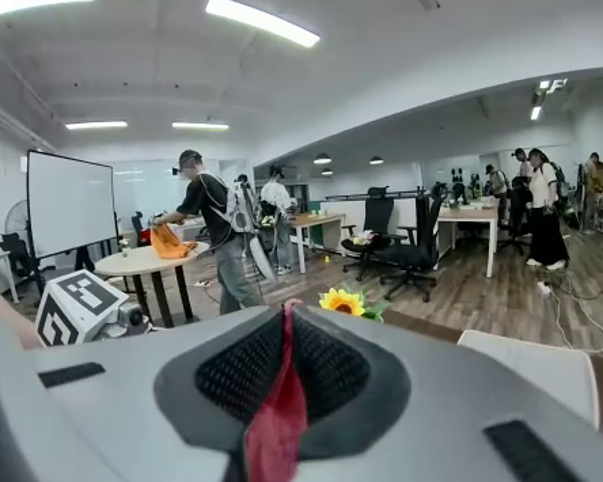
closer to viewer point (336, 84) vs point (413, 260)	Point (413, 260).
point (281, 116) depth (from camera)	3.98 m.
point (311, 193) camera depth	5.51 m.
Euclidean distance point (360, 268) to point (342, 253)	0.60 m.
distance from camera to point (342, 253)	3.49 m.
distance camera to point (360, 268)	2.94 m.
measured depth of point (298, 140)	3.88 m.
